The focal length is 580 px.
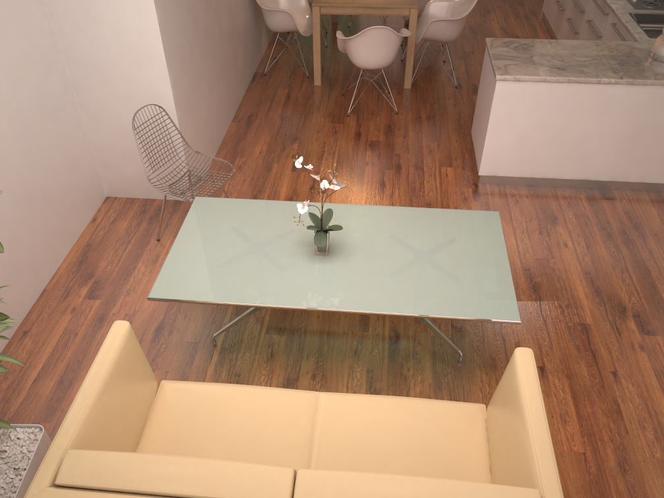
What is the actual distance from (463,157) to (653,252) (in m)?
1.75

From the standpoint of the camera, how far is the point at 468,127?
559cm

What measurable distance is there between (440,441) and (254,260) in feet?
4.55

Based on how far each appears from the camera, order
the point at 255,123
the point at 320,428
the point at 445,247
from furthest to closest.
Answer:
the point at 255,123, the point at 445,247, the point at 320,428

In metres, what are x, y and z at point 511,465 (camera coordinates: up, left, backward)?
(-0.81, -0.67, -2.11)

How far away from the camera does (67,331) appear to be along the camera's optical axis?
3.51 m

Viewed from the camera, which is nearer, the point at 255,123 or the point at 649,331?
the point at 649,331

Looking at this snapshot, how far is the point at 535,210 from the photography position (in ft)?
14.8

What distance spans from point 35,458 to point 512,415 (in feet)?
6.80

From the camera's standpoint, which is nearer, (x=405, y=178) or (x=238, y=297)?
(x=238, y=297)

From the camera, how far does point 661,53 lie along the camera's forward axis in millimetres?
4386

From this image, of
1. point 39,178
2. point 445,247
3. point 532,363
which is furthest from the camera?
point 39,178

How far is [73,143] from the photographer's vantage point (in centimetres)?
417

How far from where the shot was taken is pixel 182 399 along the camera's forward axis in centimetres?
259

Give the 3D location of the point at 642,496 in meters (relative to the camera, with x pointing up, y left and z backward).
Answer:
(-1.17, -1.47, -2.65)

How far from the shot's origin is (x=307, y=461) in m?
2.36

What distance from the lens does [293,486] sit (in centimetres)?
184

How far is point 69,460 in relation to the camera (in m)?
1.90

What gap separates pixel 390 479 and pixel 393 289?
4.17ft

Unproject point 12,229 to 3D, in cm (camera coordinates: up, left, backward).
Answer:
(11, 192, -349)

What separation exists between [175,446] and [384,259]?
4.76 feet

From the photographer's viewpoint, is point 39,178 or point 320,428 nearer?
point 320,428

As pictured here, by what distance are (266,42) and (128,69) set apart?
3468 mm
